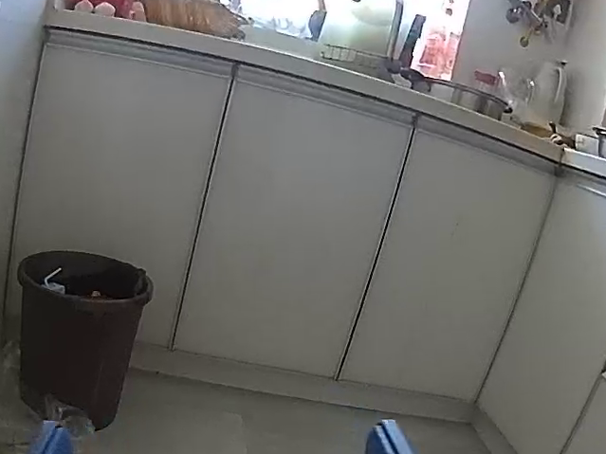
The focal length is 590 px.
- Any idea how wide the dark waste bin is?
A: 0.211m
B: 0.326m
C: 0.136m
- A
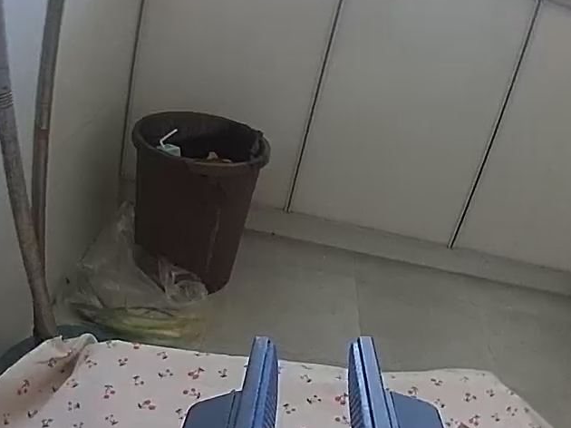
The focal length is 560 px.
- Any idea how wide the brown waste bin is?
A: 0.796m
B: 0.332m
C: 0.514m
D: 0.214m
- D
